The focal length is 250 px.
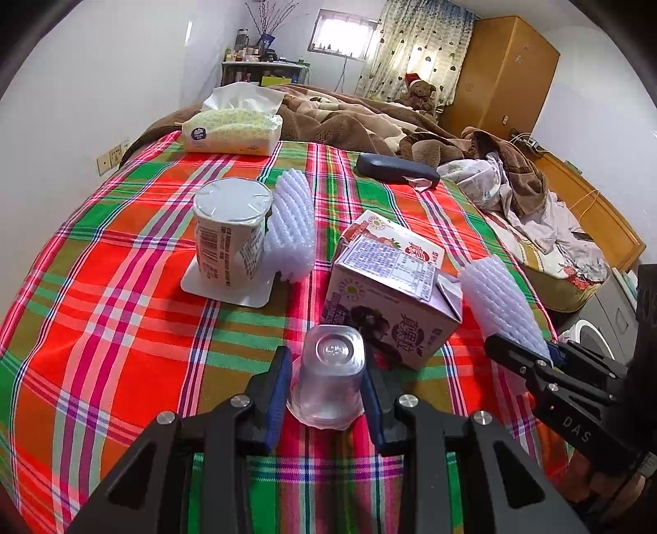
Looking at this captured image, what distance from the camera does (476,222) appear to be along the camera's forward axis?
32.8cm

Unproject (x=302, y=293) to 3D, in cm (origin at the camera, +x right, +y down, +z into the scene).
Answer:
(-1.5, 0.4, 16.7)

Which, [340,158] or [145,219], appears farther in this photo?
[340,158]

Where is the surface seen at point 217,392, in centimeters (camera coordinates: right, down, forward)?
(-5.5, 5.4, 11.3)

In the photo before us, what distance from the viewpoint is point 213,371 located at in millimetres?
119

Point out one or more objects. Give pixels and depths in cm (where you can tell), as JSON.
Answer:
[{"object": "red carton", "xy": [394, 242]}, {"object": "upturned yogurt tub", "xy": [230, 234], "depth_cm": 11.6}, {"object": "net", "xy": [499, 300]}, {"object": "purple carton", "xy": [390, 312], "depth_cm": 12.4}, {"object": "clear plastic cup", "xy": [331, 362]}, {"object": "tissue pack", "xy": [232, 132], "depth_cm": 27.2}]

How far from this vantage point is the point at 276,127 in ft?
0.960

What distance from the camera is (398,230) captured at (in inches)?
7.19

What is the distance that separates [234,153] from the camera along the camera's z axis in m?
0.297

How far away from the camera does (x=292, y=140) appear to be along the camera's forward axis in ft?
1.420

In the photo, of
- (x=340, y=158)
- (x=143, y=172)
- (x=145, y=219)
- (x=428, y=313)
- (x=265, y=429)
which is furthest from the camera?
(x=340, y=158)

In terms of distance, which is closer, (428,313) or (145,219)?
(428,313)

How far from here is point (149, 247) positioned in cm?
16.1

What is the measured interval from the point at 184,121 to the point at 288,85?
131.3 centimetres

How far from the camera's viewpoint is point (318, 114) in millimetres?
542

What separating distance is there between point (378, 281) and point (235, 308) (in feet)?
0.288

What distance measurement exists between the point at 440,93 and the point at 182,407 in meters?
2.864

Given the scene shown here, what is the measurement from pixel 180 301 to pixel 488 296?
0.687ft
